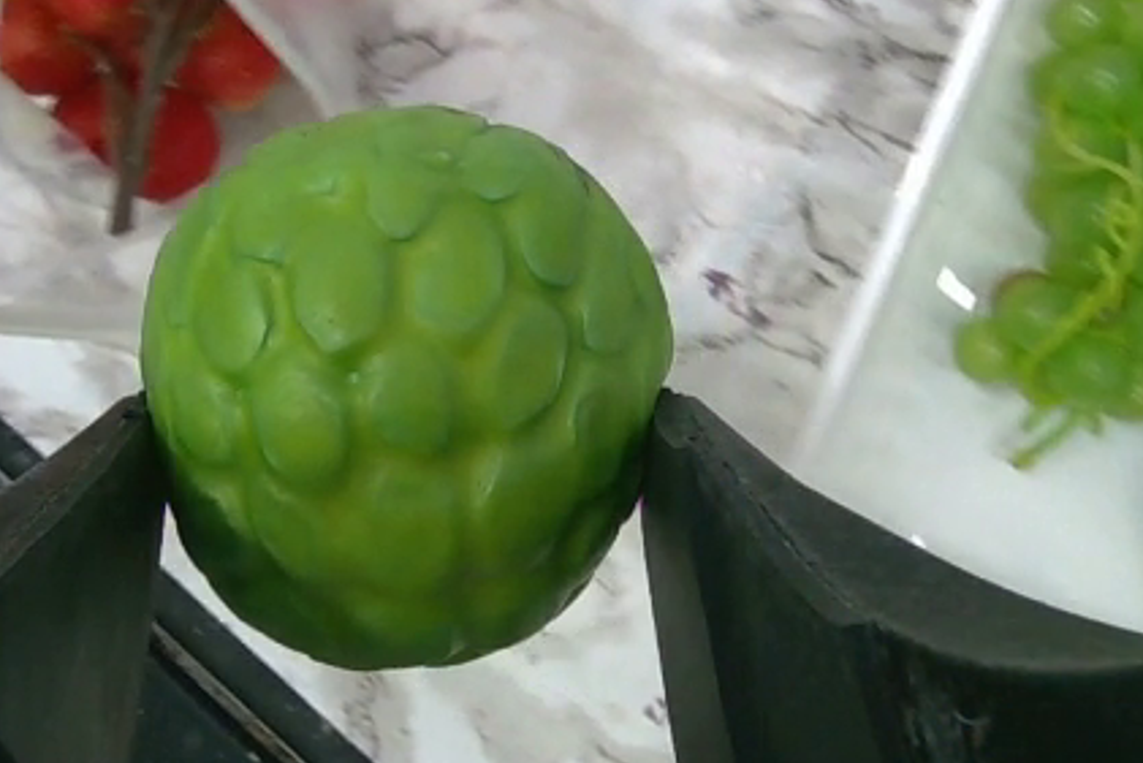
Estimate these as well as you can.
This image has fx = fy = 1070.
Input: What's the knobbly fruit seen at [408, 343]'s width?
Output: 6 centimetres.
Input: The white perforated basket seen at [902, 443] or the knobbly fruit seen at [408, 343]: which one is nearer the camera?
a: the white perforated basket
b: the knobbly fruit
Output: b
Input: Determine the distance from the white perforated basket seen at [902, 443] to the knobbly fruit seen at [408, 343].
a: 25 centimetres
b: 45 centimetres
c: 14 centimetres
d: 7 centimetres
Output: a
